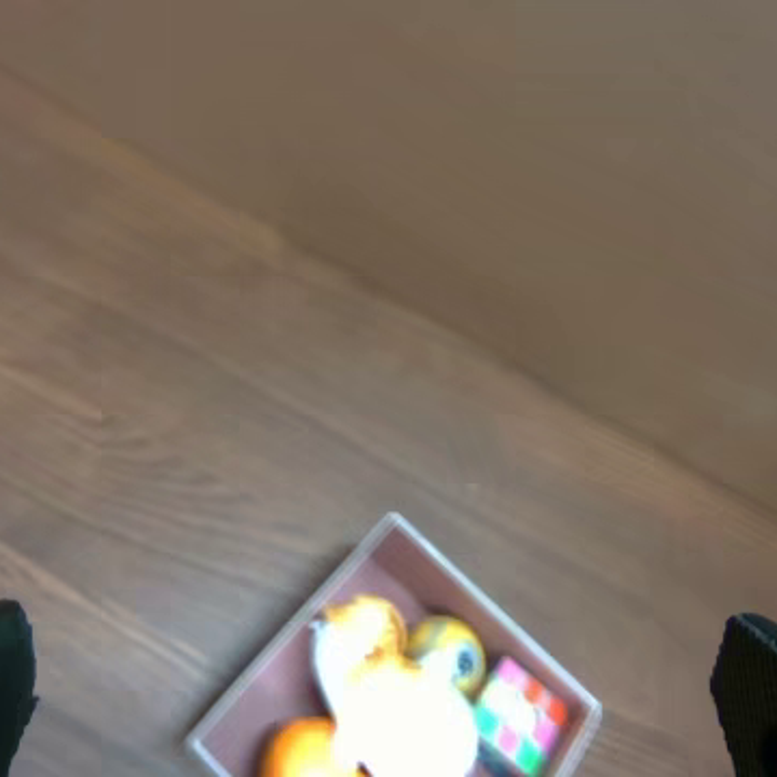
You're looking through the wrist camera. How would you move to aim straight at the colour cube? -> Right by 96 millimeters and down by 340 millimeters.
Quick one: lateral offset from the jaws to the round yellow toy near [447, 648]? -> Right by 47 millimeters.
quick one: wrist camera frame, up or down for the fingers to point at the orange toy near [314, 730] -> Down.
Would moving the gripper 500 millimeters in its pointing direction leave it still before the colour cube? Answer yes or no. -> No.
which way in the cam pic up or down so the jaws face the round yellow toy near [447, 648] -> Down.
How far must I push the gripper forward so the fingertips line up with the orange toy near [314, 730]? -> 235 millimeters.
Camera view: the orange toy near [314, 730] left or right of the gripper? -> Left.
